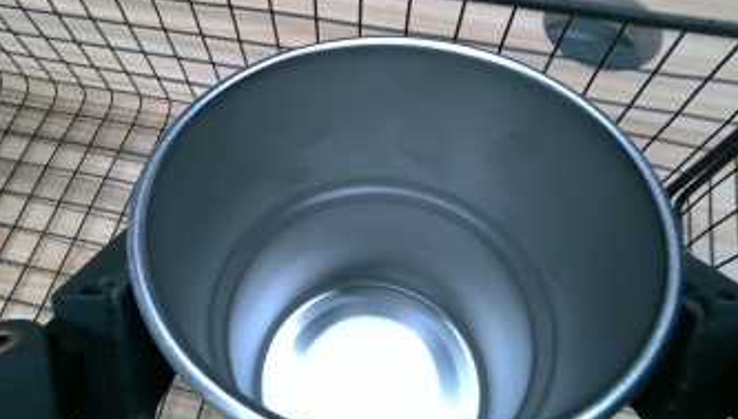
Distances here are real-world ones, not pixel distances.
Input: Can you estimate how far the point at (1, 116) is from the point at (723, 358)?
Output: ~243 mm
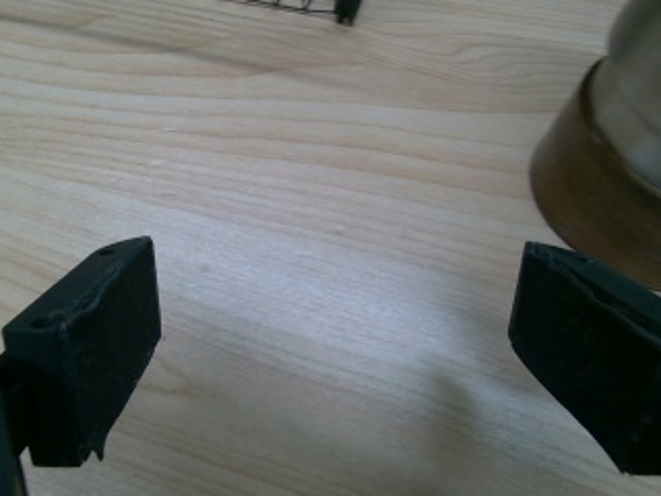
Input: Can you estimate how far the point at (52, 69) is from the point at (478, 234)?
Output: ~168 mm
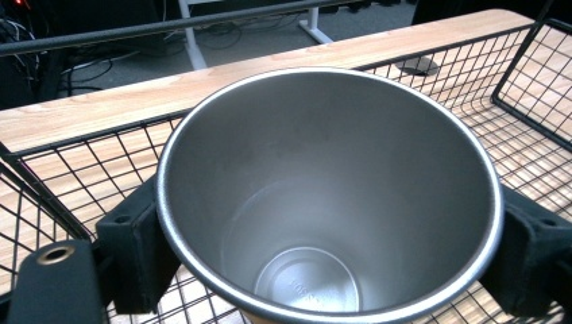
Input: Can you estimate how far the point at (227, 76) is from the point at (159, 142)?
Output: ~108 mm
